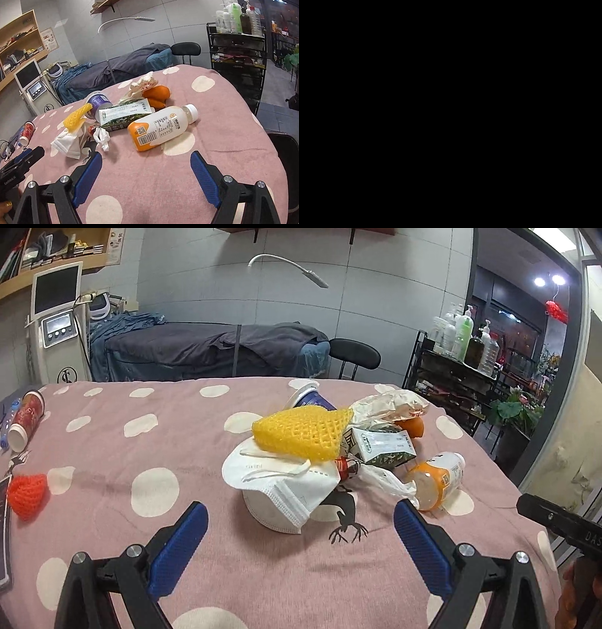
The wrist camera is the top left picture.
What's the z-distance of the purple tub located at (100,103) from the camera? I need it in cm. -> about 32.0cm
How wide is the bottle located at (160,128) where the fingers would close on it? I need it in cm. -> about 5.8cm
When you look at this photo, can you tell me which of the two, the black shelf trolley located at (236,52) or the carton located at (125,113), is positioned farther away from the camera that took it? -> the black shelf trolley
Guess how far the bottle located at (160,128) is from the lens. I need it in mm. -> about 223mm
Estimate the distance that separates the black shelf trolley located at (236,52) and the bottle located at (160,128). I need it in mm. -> about 656mm
